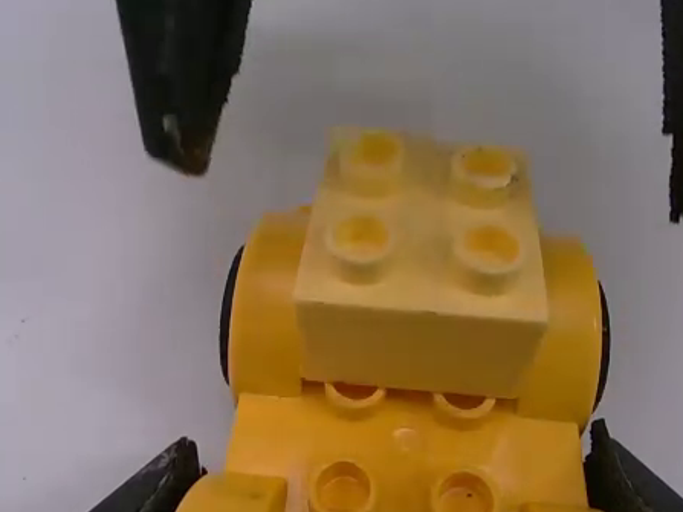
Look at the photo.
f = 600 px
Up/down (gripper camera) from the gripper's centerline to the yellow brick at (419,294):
up
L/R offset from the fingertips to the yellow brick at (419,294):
right 0.5 cm
